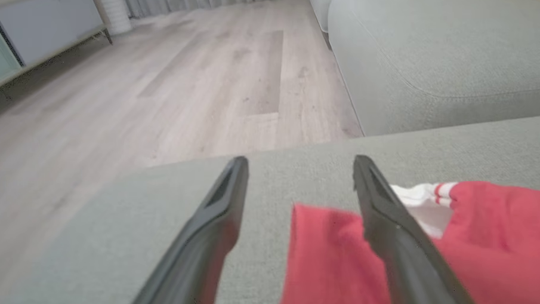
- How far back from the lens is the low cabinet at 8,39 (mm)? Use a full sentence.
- Seen from the camera, the low cabinet at 8,39 lies at a depth of 1624mm.
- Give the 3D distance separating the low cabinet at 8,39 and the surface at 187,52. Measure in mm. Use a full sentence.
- The segment joining the low cabinet at 8,39 and the surface at 187,52 has a length of 932mm.
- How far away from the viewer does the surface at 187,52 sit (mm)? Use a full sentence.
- The camera sees the surface at 187,52 at a depth of 1993mm.
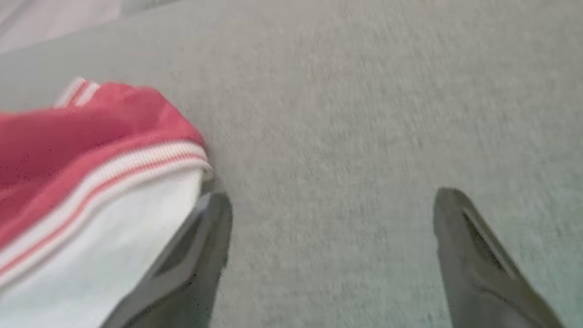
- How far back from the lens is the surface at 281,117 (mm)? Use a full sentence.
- Seen from the camera, the surface at 281,117 lies at a depth of 189mm.
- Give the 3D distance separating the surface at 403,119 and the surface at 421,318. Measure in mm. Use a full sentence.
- The segment joining the surface at 403,119 and the surface at 421,318 has a length of 73mm.
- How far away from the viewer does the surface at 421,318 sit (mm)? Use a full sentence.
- The camera sees the surface at 421,318 at a depth of 119mm.
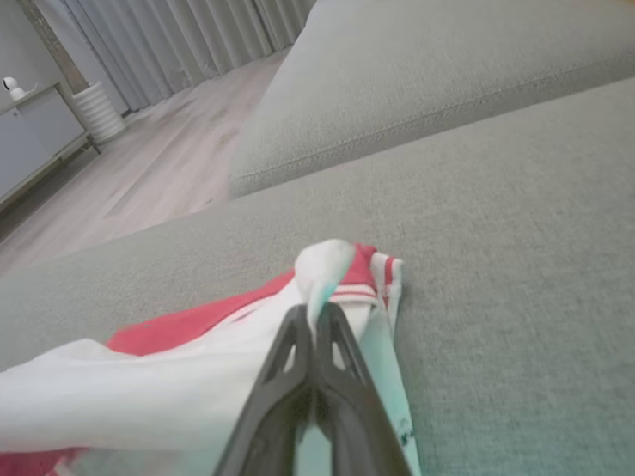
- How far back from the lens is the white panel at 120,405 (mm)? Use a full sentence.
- Seen from the camera, the white panel at 120,405 lies at a depth of 118mm.
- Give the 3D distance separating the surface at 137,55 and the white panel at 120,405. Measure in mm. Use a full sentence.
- The segment joining the surface at 137,55 and the white panel at 120,405 has a length of 4001mm.
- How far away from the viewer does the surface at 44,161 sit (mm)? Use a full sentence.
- The camera sees the surface at 44,161 at a depth of 2432mm.
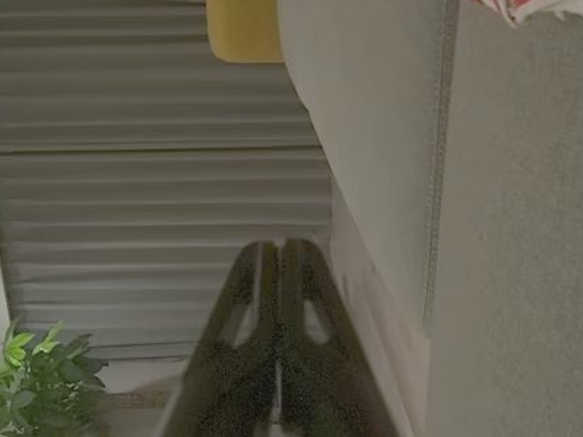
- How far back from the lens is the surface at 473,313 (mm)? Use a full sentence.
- Seen from the camera, the surface at 473,313 lies at a depth of 350mm.
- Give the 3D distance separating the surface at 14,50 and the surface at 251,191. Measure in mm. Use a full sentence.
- The segment joining the surface at 14,50 and the surface at 251,191 has a length of 1522mm.
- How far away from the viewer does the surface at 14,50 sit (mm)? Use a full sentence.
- The camera sees the surface at 14,50 at a depth of 3550mm.
